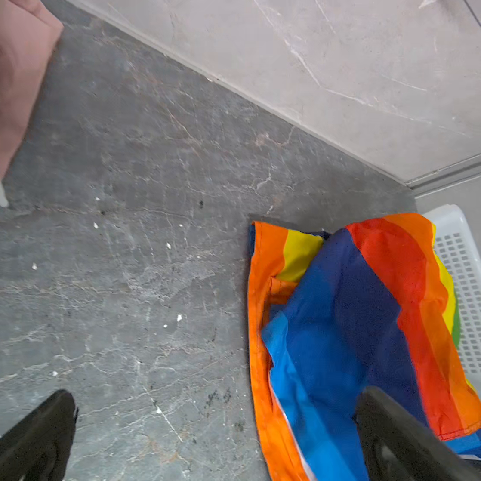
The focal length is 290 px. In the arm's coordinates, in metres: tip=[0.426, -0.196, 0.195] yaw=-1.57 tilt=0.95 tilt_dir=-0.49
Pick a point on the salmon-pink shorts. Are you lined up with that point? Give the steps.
Salmon-pink shorts: at (14, 67)
Going straight down, the gripper lands at: (93, 380)
Gap right in the picture ≈ -0.094 m
Gap up in the picture ≈ 0.220 m
Picture right, in the arm's axes = (cos(yaw), sin(yaw)) = (cos(-1.57), sin(-1.57)) = (0.001, -1.000)
Picture up, in the arm's axes = (-sin(yaw), cos(yaw)) = (1.000, 0.001)
Move = gap right × picture right + gap up × picture up = -0.094 × (0.001, -1.000) + 0.220 × (1.000, 0.001) = (0.220, 0.094) m
Goal = tip + move = (0.426, -0.196) + (0.220, 0.094) = (0.646, -0.102) m
Length of the move = √(0.220² + 0.094²) = 0.239 m
Lined up (within 0.02 m)? 0.239 ≥ 0.02, so no
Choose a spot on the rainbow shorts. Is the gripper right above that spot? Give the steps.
Rainbow shorts: at (340, 322)
Going straight down, the gripper lands at: (93, 380)
Gap right in the picture ≈ 0.259 m
Gap up in the picture ≈ 0.050 m
Picture right, in the arm's axes = (cos(yaw), sin(yaw)) = (cos(-1.57), sin(-1.57)) = (0.001, -1.000)
Picture up, in the arm's axes = (-sin(yaw), cos(yaw)) = (1.000, 0.001)
Move = gap right × picture right + gap up × picture up = 0.259 × (0.001, -1.000) + 0.050 × (1.000, 0.001) = (0.050, -0.259) m
Goal = tip + move = (0.426, -0.196) + (0.050, -0.259) = (0.476, -0.455) m
Length of the move = √(0.050² + (-0.259)²) = 0.264 m
Lined up (within 0.02 m)? 0.264 ≥ 0.02, so no
